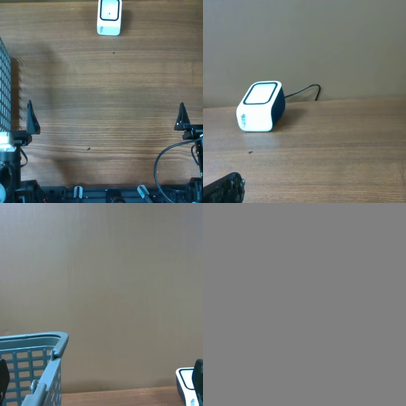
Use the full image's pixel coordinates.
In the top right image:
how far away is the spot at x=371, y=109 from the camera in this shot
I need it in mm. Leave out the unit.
537

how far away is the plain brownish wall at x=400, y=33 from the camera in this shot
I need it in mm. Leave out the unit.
515

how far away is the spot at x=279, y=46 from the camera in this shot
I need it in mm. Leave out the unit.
611

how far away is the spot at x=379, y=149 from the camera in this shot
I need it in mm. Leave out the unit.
384

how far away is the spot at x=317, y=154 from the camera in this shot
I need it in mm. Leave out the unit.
412

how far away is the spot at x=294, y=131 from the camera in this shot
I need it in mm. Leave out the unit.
507

